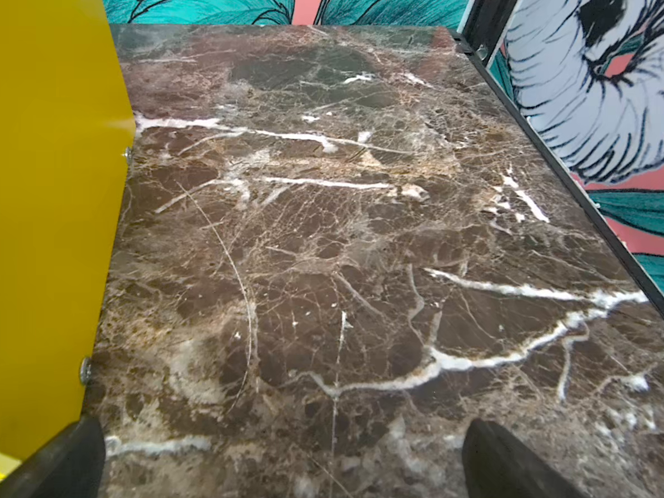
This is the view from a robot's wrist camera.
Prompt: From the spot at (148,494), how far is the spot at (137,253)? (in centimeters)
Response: Measured point to point, the spot at (148,494) and the spot at (137,253) are 10.4 centimeters apart.

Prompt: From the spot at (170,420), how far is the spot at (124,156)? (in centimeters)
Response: Measured point to point, the spot at (170,420) and the spot at (124,156) are 14.9 centimeters apart.

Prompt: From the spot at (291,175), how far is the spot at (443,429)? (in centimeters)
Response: Measured point to point, the spot at (291,175) and the spot at (443,429) are 15.2 centimeters apart.

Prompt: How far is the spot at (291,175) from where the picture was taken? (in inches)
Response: In camera coordinates, the spot at (291,175) has a depth of 9.4 inches.

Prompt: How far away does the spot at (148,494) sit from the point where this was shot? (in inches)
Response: Seen from the camera, the spot at (148,494) lies at a depth of 5.3 inches.

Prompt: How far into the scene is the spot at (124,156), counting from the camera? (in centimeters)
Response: The range from the camera to the spot at (124,156) is 21.3 centimeters.

